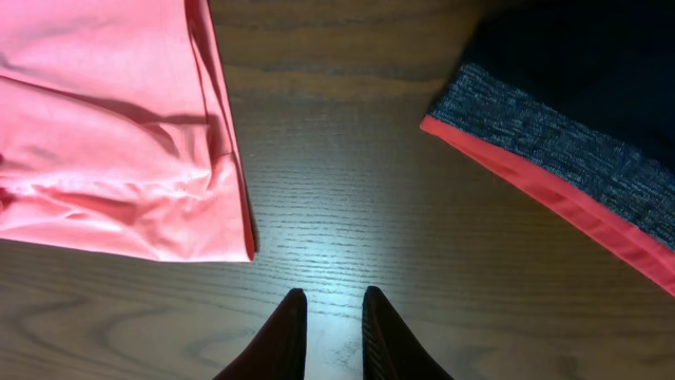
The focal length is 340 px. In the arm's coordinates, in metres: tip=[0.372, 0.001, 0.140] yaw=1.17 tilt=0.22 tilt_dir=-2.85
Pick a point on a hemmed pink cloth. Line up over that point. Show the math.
Hemmed pink cloth: pixel (631, 244)
Going straight down, the gripper lands at: (366, 183)
Gap right in the image ≈ 0.167 m
Gap up in the image ≈ -0.030 m
Image right, in the arm's axes = (cos(yaw), sin(yaw)) = (cos(1.17), sin(1.17)) = (0.390, 0.921)
Image up, in the arm's axes = (-sin(yaw), cos(yaw)) = (-0.921, 0.390)
Move = gap right * image right + gap up * image up = 0.167 * (0.390, 0.921) + (-0.030) * (-0.921, 0.390) = (0.093, 0.142) m
Target = tip + move = (0.372, 0.001) + (0.093, 0.142) = (0.465, 0.143) m
Length of the move = sqrt(0.093^2 + 0.142^2) = 0.170 m
Lined up before the move (within 0.02 m)? 0.170 >= 0.02, so no
